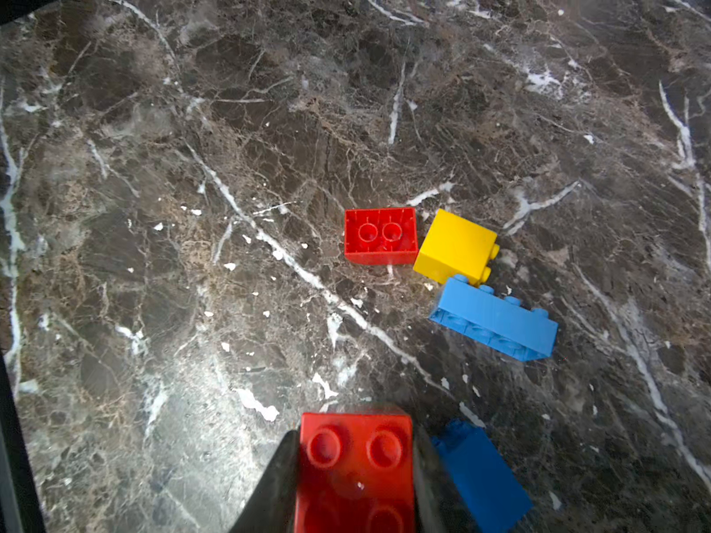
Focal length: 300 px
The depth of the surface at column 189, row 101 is 274 millimetres.
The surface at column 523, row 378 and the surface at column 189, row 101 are 341 millimetres apart.
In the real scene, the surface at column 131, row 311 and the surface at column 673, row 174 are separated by 412 millimetres, point to point.
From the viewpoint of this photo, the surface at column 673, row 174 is 231 millimetres away.
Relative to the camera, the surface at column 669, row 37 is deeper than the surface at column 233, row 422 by 88 millimetres.
